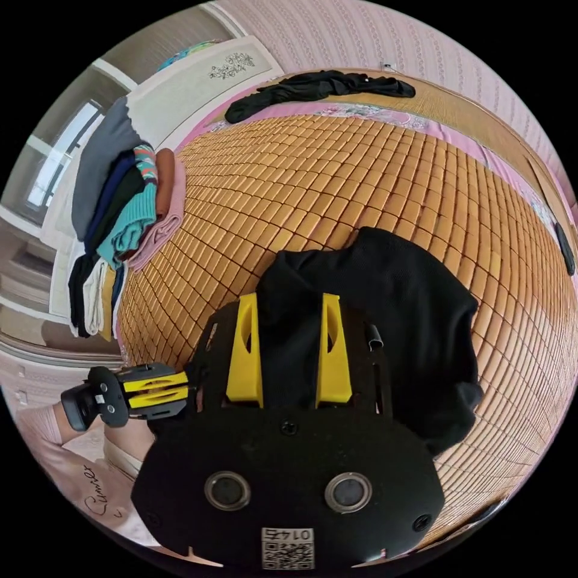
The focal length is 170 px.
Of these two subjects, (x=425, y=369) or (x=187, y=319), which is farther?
(x=187, y=319)

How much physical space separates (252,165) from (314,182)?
158 mm

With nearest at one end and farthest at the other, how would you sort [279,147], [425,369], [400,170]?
[425,369] < [400,170] < [279,147]

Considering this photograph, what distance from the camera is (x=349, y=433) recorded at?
41 millimetres

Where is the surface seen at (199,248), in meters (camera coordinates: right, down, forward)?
(-0.155, -0.081, 0.270)

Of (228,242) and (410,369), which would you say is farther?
(228,242)

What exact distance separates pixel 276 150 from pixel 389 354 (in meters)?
0.396

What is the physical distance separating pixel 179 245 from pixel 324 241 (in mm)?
288

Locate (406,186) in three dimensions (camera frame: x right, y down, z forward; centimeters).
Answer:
(16.4, -14.9, 17.0)

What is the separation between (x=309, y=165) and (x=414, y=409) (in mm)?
359

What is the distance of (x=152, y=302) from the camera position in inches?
11.68

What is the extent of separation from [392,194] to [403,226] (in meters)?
0.054

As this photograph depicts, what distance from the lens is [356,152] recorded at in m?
0.208

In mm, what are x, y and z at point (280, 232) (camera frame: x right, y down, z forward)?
(-9, -84, 218)

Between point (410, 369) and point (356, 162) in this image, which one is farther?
point (356, 162)

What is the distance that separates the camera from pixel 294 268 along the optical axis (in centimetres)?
19.0

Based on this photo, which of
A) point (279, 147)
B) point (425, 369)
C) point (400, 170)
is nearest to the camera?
point (425, 369)

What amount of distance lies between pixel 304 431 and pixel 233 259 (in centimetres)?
23.0

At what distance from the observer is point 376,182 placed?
0.186 m

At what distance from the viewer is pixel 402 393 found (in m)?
0.129

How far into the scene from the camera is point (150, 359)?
273 millimetres

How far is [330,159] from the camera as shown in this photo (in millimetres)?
222

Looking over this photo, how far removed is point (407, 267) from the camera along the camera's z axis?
14.6 cm
